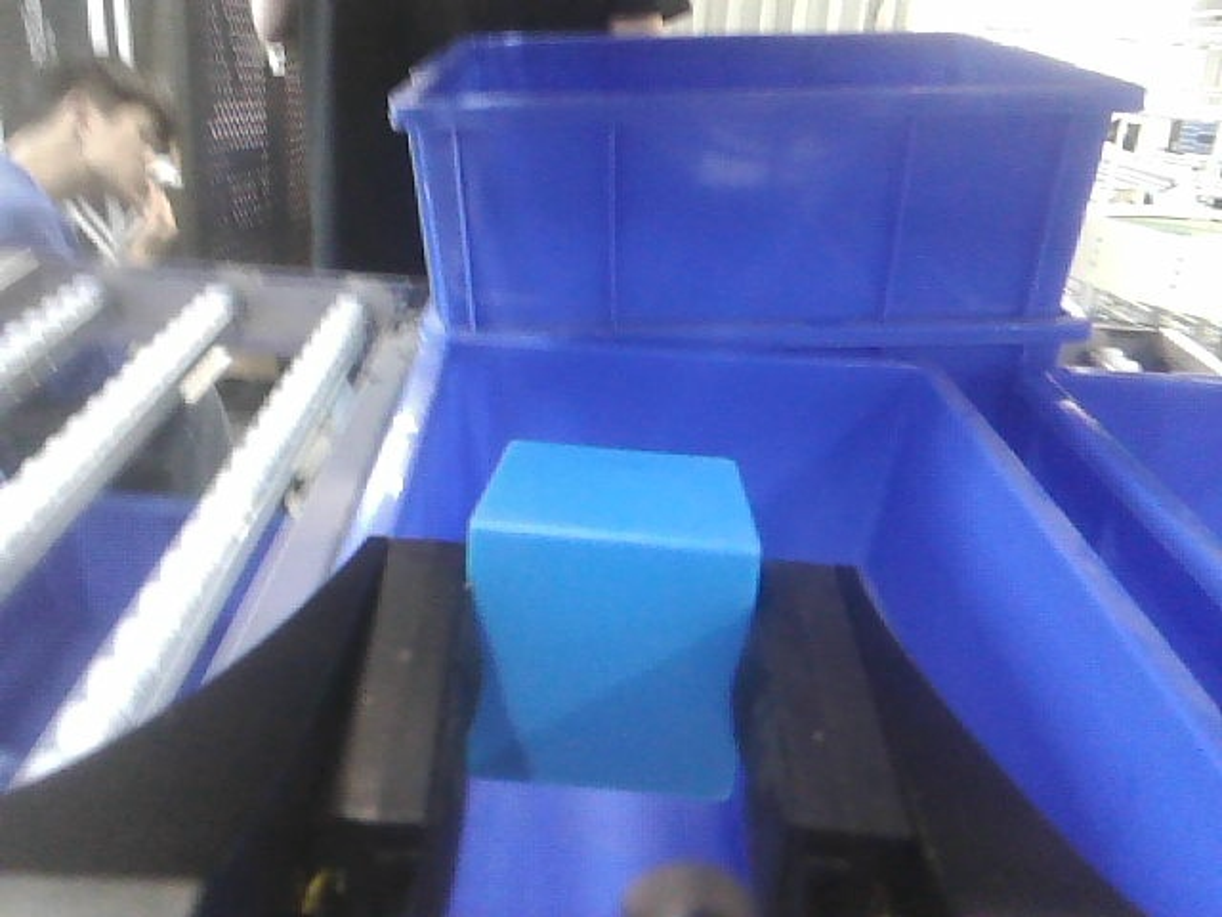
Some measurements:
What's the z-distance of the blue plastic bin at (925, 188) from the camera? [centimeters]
The depth is 61.5cm.

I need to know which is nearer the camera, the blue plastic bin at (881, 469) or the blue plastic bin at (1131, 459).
The blue plastic bin at (1131, 459) is in front.

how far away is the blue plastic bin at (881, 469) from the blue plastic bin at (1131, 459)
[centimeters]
Best guess: 16.4cm.

